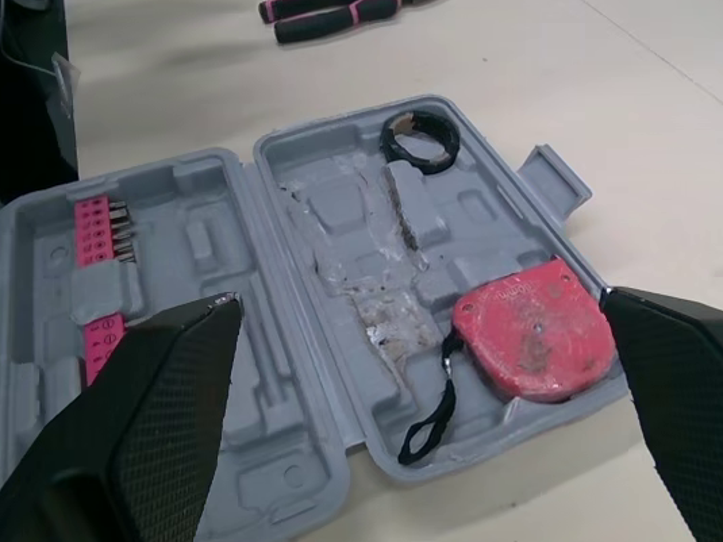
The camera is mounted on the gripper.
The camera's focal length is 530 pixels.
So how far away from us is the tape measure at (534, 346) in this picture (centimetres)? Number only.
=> 21.1
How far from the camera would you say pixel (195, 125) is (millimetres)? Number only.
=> 338
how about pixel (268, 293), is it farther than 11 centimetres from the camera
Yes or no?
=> yes
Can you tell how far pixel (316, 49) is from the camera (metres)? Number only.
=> 0.395
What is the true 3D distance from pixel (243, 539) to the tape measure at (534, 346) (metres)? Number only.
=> 0.126
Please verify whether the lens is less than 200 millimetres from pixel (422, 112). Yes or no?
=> no
